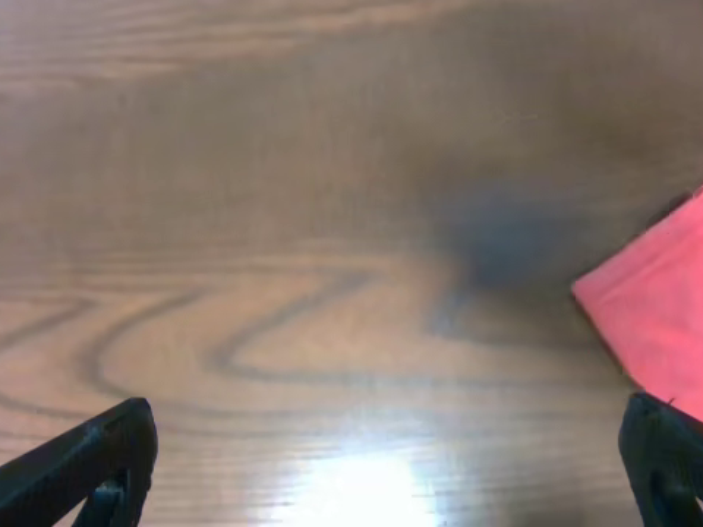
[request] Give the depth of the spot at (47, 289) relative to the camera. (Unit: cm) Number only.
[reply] 35.0
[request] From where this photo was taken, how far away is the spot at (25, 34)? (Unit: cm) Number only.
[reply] 42.6
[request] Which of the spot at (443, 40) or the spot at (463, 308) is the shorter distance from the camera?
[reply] spot at (463, 308)
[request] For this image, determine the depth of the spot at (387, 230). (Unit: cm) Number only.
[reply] 29.6
